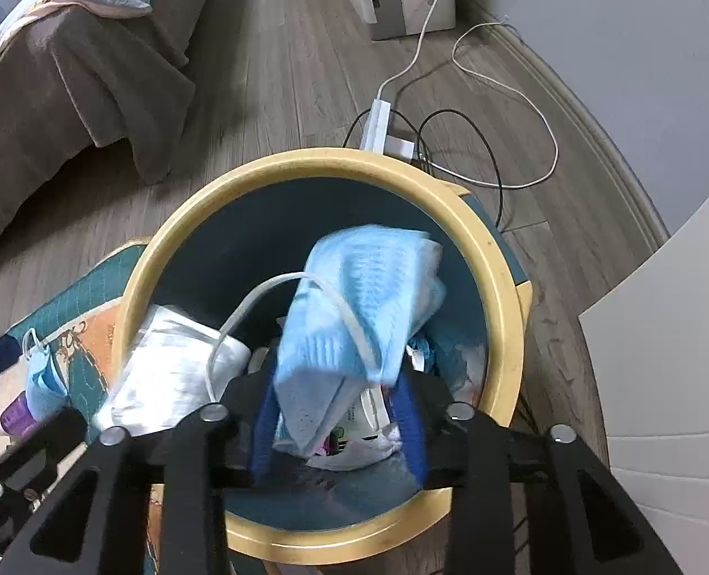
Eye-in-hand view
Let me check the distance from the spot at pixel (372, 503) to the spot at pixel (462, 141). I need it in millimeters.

Somewhere around 546 millimeters.

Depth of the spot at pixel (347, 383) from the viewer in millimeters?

108 millimeters or so.

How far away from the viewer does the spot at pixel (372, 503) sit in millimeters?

The camera is 171 millimeters from the spot at pixel (372, 503).

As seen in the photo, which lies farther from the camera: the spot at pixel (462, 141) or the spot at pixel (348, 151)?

That's the spot at pixel (462, 141).

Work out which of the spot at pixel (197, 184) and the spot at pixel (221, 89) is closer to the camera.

It looks like the spot at pixel (197, 184) is nearer.

